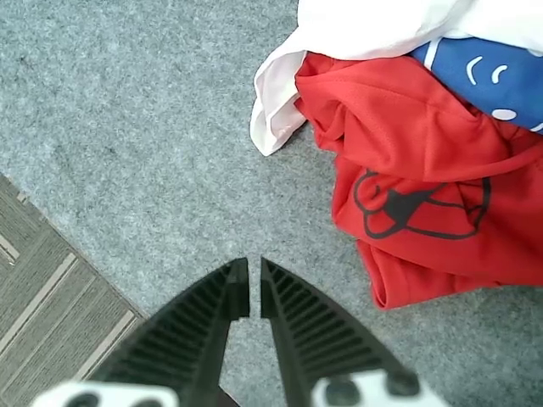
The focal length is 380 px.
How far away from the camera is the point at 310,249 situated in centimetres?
26.8

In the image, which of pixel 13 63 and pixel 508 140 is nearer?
pixel 508 140

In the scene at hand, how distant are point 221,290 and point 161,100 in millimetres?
211

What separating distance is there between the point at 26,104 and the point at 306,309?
1.014 feet

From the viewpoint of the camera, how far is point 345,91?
19.2cm

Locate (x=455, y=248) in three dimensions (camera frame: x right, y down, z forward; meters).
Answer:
(0.107, 0.026, 0.223)

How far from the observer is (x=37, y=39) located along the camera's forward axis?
0.306m

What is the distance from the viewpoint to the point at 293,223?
10.64 inches

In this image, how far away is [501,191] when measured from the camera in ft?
0.726

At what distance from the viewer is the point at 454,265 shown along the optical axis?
22.4 centimetres

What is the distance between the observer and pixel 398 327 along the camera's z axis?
0.257 metres

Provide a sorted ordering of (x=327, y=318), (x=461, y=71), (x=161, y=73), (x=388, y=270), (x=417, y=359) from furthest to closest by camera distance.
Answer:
(x=161, y=73) → (x=417, y=359) → (x=388, y=270) → (x=461, y=71) → (x=327, y=318)

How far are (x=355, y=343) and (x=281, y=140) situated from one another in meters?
0.181

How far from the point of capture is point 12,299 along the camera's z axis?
110.7 cm

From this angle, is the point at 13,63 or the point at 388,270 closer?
the point at 388,270

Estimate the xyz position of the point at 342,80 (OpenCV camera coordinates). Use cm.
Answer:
(3.6, -6.2, 19.3)

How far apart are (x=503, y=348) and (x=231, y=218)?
0.198 meters

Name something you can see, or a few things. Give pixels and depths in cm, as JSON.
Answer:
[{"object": "white shirt", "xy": [382, 21], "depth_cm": 18.5}, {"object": "red shirt", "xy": [407, 170], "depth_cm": 20.2}]
